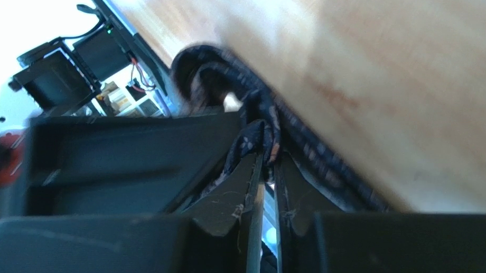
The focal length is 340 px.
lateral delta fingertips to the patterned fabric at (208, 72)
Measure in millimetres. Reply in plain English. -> I need to move sideways to line up with the patterned fabric at (208, 72), and the move is 27 millimeters left.
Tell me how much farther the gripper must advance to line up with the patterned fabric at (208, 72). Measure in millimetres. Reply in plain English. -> Only counting the approach direction, the patterned fabric at (208, 72) is forward of the fingertip plane by 34 millimeters.
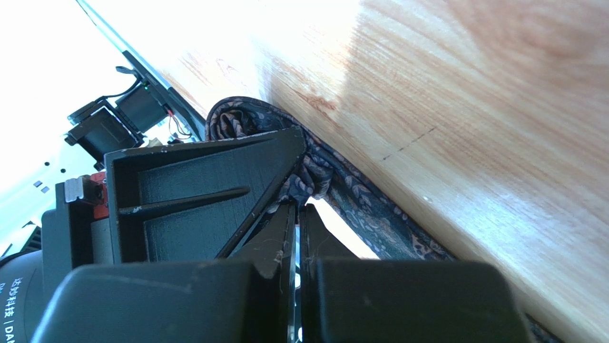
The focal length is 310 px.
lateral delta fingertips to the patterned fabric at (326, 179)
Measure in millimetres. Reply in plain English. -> I need to move sideways to line up with the patterned fabric at (326, 179), and the move is 12 millimeters right.
